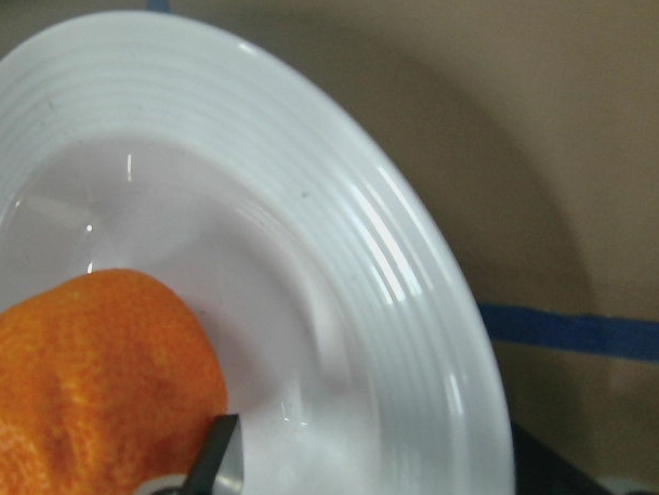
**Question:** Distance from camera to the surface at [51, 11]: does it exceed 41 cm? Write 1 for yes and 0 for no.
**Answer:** 0

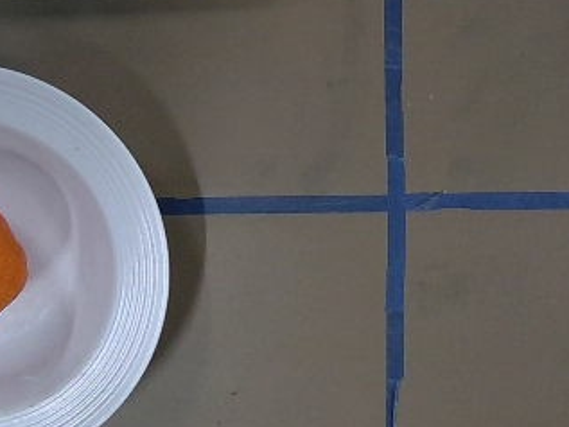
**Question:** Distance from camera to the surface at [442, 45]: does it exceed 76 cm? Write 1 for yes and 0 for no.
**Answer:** 0

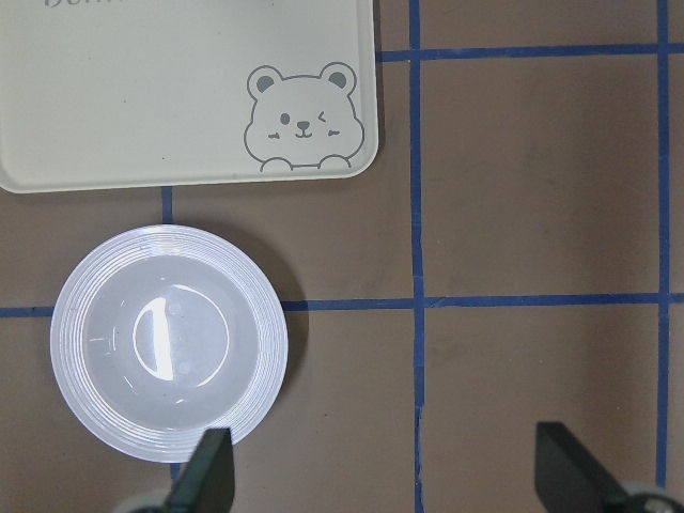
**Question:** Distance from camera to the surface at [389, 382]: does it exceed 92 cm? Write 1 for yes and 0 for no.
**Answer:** 0

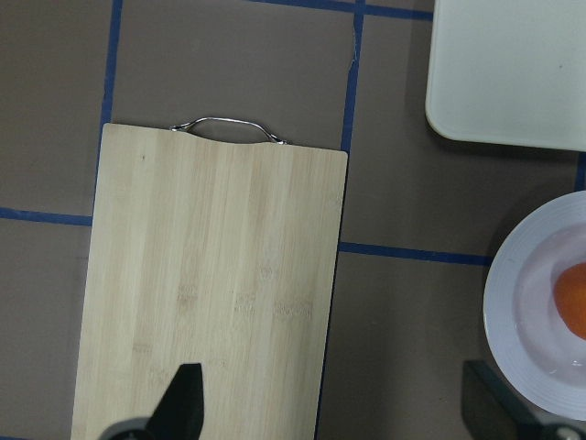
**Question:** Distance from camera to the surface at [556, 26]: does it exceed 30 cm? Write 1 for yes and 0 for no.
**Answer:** 1

